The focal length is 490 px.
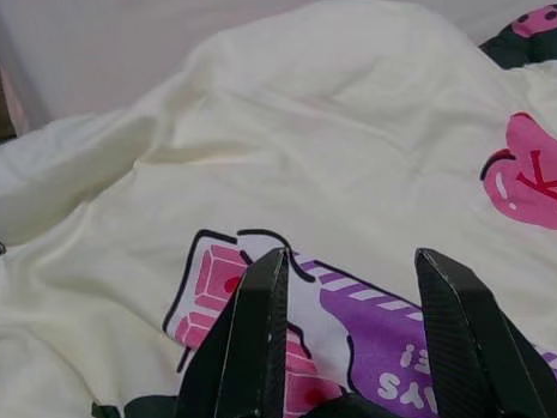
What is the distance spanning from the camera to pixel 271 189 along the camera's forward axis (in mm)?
246

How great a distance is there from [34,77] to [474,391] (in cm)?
53.7

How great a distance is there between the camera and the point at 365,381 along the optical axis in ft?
0.57

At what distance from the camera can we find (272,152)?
25.7cm

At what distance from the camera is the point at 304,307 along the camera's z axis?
0.19 metres

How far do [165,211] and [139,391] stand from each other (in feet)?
0.27

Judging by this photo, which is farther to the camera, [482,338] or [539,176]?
[539,176]

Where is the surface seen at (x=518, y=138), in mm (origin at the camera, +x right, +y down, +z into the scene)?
(131, -39, 258)

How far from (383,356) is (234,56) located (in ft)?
0.58

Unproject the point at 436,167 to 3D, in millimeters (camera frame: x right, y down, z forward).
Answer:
(86, -23, 260)

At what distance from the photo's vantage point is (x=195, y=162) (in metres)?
0.26

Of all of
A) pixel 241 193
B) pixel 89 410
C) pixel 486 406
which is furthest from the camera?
pixel 241 193

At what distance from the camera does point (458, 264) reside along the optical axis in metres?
0.10

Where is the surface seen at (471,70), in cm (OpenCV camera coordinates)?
(11.2, -8.1, 27.5)

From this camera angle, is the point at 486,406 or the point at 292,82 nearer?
the point at 486,406

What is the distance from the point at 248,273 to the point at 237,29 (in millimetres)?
208

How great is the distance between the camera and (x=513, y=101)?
0.28 meters

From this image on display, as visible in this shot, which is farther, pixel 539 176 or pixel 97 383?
pixel 539 176

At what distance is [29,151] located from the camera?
241 mm

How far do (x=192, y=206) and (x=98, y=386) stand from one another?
86mm

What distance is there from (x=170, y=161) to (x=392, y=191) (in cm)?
11.6

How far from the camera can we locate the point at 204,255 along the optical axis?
0.718 feet

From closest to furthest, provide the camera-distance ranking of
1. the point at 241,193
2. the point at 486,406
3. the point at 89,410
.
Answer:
the point at 486,406
the point at 89,410
the point at 241,193
